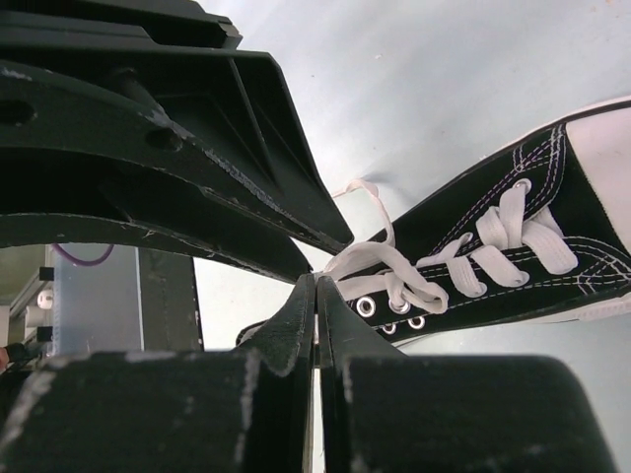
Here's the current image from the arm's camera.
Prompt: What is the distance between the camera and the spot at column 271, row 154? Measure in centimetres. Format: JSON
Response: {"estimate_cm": 14.4}

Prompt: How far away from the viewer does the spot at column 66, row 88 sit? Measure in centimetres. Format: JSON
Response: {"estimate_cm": 8.2}

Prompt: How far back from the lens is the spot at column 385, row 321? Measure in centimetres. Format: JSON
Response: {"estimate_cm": 18.3}

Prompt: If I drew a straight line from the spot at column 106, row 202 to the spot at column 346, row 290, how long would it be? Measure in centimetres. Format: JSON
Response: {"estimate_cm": 10.5}

